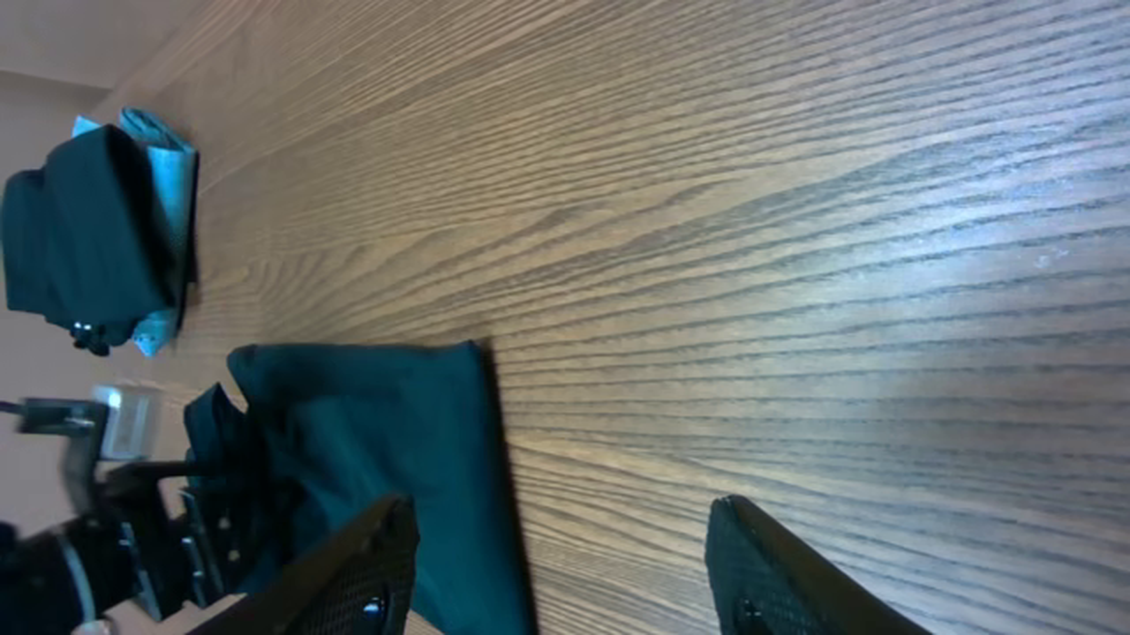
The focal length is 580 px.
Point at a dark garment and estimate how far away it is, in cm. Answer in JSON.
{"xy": [89, 261], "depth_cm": 56.3}
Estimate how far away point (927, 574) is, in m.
0.201
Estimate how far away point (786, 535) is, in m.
0.075
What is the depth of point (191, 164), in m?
0.567
